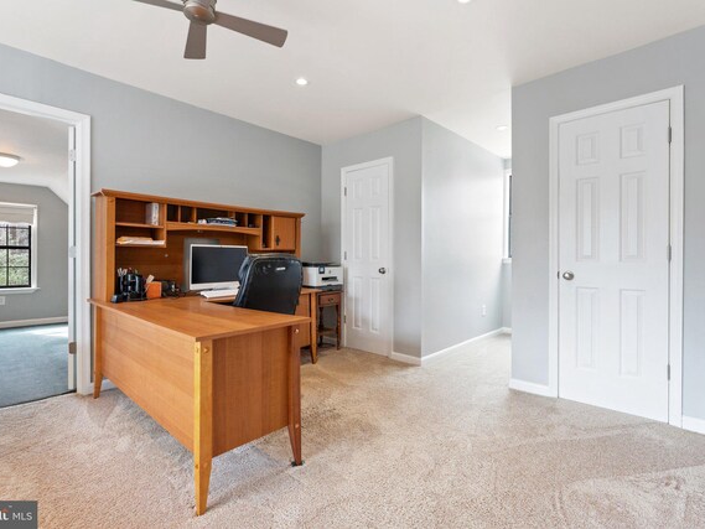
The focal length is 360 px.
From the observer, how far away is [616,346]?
2.60 m

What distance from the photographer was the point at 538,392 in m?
2.91

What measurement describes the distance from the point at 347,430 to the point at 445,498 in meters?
0.76

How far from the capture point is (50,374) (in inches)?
128

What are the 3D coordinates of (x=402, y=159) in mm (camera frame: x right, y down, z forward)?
(524, -1119, 3860)

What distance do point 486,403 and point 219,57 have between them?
322 centimetres

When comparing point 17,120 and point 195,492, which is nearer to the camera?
point 195,492

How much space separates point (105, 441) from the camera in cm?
209

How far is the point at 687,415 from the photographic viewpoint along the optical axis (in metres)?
2.33

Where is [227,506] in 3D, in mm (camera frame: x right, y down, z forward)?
(-542, 1044, 1563)

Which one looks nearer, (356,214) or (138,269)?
(138,269)

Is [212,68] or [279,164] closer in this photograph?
[212,68]

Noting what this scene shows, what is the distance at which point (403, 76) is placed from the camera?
2.91 metres

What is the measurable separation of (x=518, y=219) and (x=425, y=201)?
984mm

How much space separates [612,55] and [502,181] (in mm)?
2678

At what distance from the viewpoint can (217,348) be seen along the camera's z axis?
1.58 m

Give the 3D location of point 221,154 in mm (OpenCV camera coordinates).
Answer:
(-1345, -1129, 3696)

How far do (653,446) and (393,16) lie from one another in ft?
9.64

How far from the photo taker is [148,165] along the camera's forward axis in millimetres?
3173

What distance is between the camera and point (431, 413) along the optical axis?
2.53m

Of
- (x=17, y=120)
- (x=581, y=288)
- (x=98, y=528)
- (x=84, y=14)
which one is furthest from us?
(x=17, y=120)

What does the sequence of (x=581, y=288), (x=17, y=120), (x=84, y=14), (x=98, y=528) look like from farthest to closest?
(x=17, y=120) → (x=581, y=288) → (x=84, y=14) → (x=98, y=528)

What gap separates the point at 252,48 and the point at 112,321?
7.01ft
